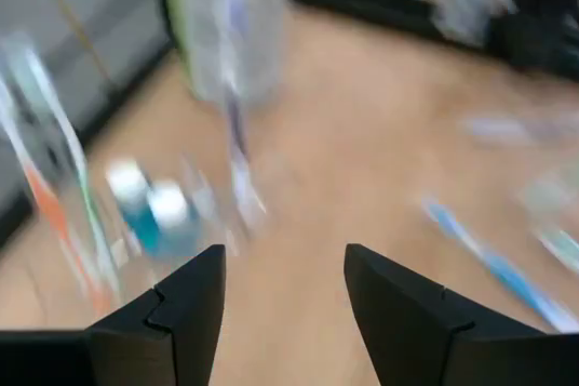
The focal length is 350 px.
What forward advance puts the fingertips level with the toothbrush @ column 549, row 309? Approximately 13.2cm
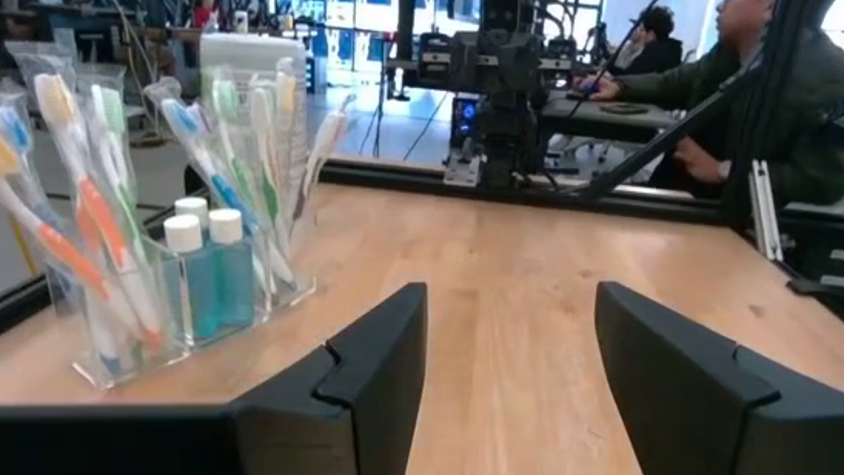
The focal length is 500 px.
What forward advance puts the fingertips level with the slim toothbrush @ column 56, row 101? Approximately 20.9cm
